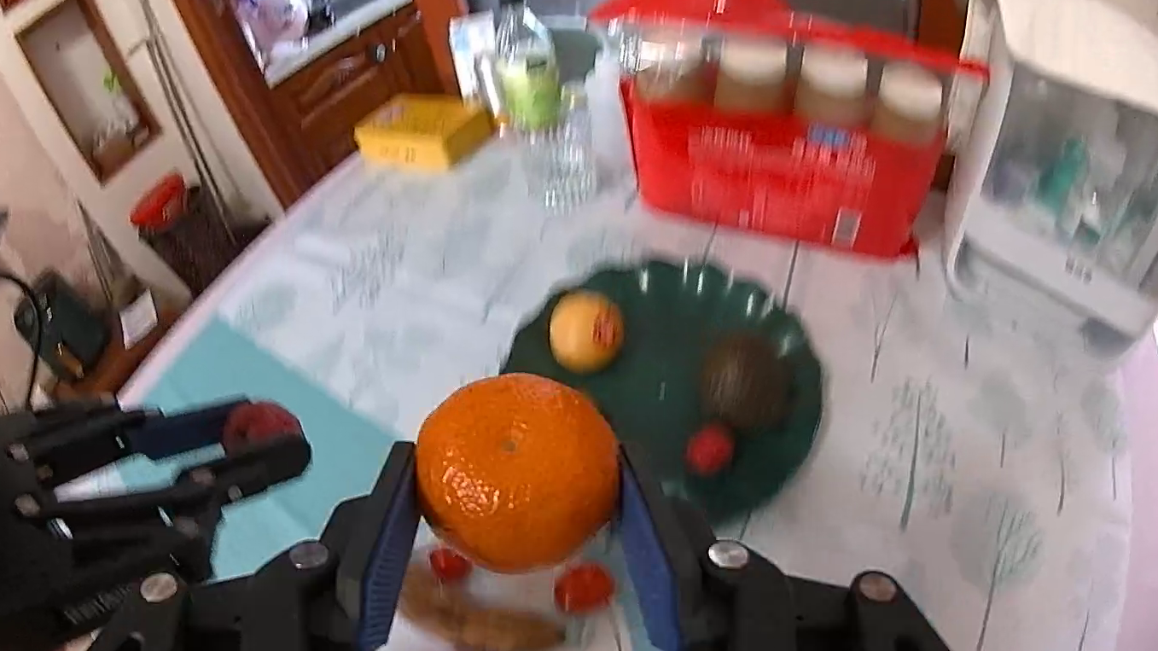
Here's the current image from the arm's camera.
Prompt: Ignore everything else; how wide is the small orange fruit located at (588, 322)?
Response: 5.6 cm wide.

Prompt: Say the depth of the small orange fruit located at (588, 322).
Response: Roughly 38.2 cm from the viewpoint.

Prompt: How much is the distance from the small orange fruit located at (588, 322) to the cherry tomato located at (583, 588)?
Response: Just about 18.8 cm.

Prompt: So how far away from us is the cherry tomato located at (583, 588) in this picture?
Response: Somewhere near 28.1 cm.

